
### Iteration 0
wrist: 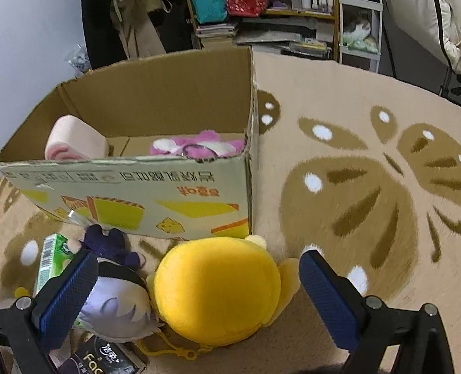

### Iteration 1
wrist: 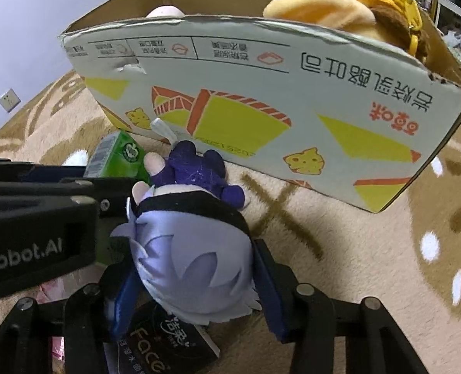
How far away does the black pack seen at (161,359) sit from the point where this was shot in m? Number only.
0.092
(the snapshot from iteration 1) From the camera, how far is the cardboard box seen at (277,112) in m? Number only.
0.110
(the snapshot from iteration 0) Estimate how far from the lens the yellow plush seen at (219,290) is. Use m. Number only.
0.140
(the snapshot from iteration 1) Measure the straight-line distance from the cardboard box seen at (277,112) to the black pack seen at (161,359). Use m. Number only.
0.135
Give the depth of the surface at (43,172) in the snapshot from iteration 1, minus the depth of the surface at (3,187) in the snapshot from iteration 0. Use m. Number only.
-0.201
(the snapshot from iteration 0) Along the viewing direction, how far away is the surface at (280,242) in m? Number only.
0.199
